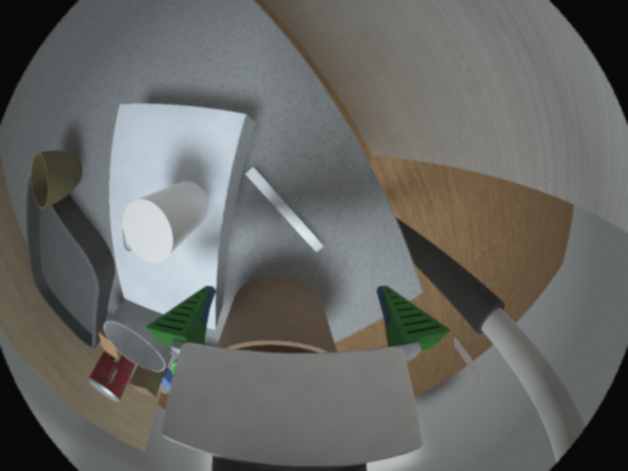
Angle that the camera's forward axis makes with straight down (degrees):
24
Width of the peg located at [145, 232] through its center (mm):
36
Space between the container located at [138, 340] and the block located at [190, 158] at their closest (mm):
35
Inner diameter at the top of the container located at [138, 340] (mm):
102
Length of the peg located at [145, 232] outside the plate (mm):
55
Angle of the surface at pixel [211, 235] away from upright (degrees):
90
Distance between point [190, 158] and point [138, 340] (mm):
316
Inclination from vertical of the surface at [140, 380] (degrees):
0
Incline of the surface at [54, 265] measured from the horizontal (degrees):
0
